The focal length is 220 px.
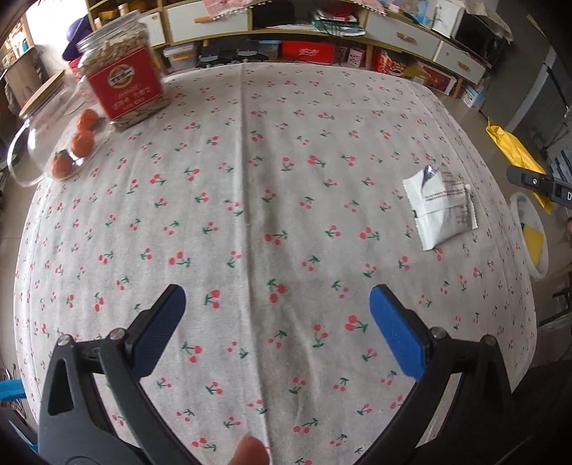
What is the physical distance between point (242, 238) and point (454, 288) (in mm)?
205

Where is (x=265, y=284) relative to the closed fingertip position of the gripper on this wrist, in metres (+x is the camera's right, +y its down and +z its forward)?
(-0.008, 0.008, 0.023)

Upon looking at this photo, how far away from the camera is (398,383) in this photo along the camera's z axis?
122 millimetres

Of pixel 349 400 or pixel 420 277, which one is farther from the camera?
pixel 420 277

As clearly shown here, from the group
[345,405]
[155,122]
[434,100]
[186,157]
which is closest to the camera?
[345,405]

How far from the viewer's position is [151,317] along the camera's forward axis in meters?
0.073

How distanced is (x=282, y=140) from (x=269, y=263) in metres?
0.130

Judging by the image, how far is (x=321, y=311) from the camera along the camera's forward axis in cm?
15.0

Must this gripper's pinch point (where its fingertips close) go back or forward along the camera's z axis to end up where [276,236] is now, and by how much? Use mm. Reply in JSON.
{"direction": "forward", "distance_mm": 42}

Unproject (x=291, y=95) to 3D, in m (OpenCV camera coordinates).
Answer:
(0.020, -0.169, 0.253)

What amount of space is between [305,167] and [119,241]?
0.188 m

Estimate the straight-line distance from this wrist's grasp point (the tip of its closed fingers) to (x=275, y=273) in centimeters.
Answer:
2.8

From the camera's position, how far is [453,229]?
16.4 centimetres

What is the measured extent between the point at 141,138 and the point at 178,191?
110 mm

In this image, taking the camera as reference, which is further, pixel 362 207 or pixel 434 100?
pixel 434 100

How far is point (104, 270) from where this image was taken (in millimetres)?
150

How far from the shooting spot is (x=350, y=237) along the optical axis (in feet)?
0.575

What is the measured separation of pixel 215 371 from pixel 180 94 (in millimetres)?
325

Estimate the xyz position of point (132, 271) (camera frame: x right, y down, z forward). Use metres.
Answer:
(-0.120, 0.039, 0.152)

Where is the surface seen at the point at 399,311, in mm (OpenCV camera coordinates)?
(53, 37, 79)

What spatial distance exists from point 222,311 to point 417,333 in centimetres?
12.3

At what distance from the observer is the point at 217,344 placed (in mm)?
133

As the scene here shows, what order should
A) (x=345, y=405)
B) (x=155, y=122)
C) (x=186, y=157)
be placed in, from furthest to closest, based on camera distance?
(x=155, y=122) → (x=186, y=157) → (x=345, y=405)

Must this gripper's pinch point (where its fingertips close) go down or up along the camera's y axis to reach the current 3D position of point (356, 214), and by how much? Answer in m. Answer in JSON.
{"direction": "up", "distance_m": 0.044}

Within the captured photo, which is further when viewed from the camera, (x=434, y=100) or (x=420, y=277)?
(x=434, y=100)

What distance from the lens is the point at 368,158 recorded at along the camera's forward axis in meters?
0.212

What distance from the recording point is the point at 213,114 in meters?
0.226
